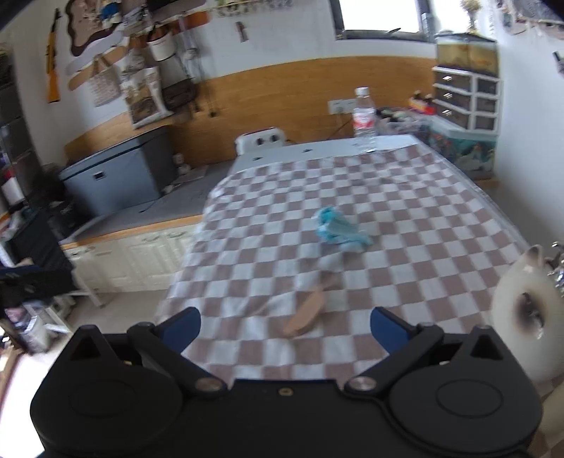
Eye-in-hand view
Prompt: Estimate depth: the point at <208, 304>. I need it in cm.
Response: ~39.4 cm.

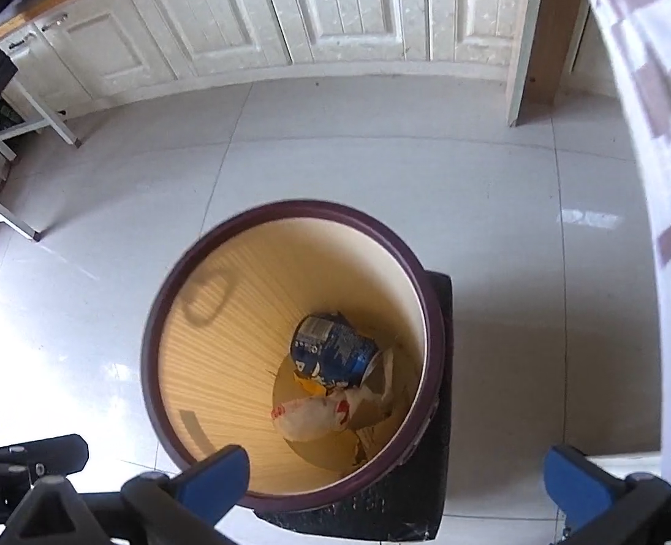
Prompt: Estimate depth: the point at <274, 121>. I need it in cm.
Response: ~110.3 cm.

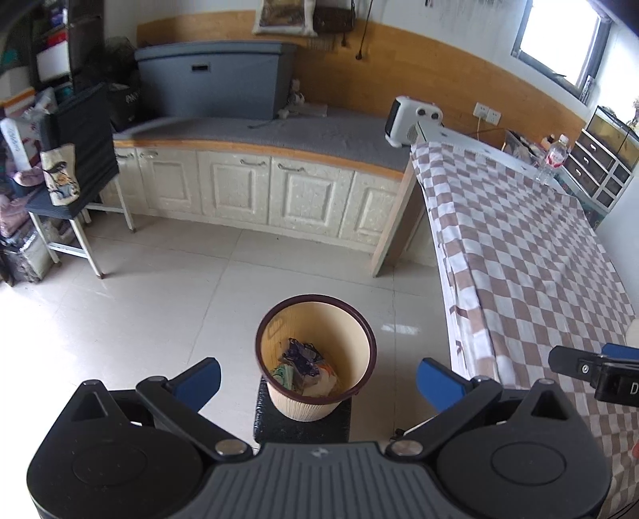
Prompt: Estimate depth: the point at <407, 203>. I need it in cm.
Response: ~108.3 cm.

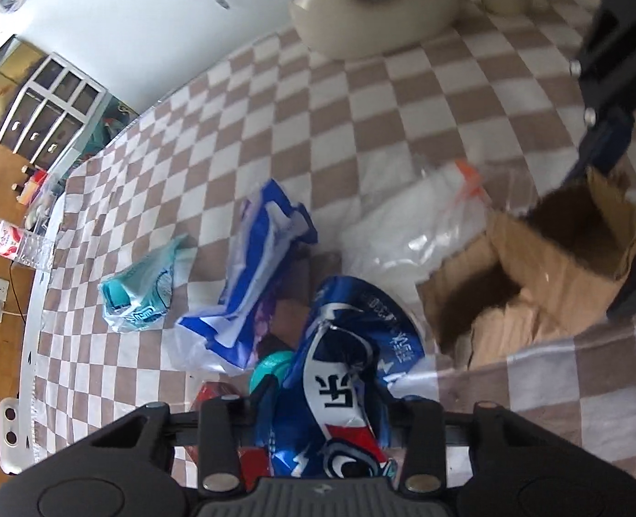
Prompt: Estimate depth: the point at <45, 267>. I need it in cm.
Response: ~49.5 cm.

